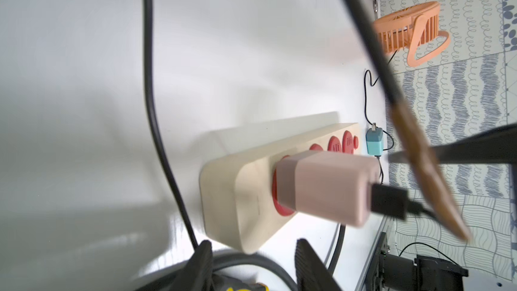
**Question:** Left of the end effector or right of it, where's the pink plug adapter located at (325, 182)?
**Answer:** right

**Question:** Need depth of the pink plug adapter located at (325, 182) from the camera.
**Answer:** about 94 millimetres

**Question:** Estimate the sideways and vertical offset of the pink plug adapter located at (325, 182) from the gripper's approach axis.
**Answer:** 32 millimetres to the right, 28 millimetres up

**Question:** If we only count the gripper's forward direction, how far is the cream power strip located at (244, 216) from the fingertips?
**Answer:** about 9 millimetres

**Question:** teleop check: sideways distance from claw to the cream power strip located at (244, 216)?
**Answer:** 5 millimetres to the left

